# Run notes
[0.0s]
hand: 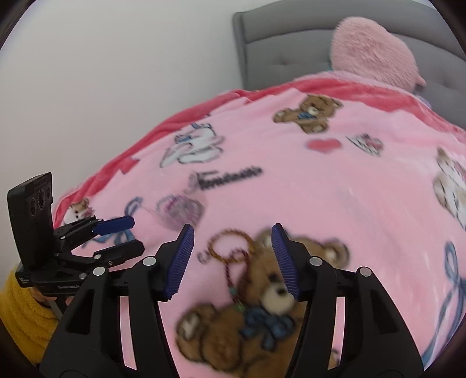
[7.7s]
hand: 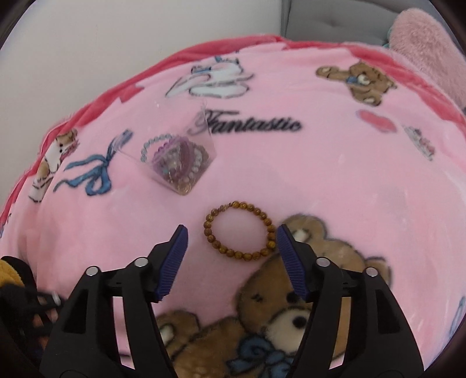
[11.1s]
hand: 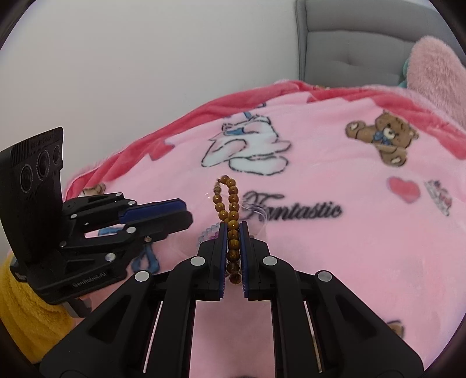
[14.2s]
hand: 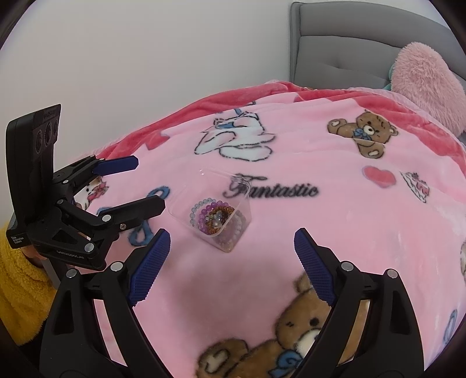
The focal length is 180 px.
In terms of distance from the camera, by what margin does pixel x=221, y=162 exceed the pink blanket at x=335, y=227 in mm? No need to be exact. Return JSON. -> {"value_mm": 136}
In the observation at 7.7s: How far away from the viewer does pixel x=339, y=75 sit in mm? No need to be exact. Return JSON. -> {"value_mm": 329}
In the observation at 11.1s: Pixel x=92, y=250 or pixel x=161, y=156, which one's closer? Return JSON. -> {"value": "pixel x=92, y=250"}
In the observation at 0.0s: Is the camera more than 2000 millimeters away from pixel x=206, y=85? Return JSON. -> {"value": false}
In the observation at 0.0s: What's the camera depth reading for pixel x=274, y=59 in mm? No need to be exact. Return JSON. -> {"value_mm": 828}
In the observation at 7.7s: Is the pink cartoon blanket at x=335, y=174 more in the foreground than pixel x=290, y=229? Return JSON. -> {"value": false}
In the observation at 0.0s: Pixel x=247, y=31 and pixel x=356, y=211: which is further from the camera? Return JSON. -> {"value": "pixel x=247, y=31"}
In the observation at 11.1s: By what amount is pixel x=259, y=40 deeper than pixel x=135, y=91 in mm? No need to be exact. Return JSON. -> {"value_mm": 129}
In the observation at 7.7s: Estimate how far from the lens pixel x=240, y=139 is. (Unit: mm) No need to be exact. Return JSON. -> {"value_mm": 234}
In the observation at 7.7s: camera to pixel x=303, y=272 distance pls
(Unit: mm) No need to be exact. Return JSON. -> {"value_mm": 70}
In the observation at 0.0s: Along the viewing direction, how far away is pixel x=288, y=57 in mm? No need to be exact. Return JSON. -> {"value_mm": 756}
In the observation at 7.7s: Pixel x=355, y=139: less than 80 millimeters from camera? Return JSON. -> {"value": false}
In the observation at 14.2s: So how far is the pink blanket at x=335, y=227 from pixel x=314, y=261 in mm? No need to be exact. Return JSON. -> {"value_mm": 190}
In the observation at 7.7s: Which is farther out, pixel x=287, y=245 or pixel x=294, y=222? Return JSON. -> {"value": "pixel x=294, y=222"}
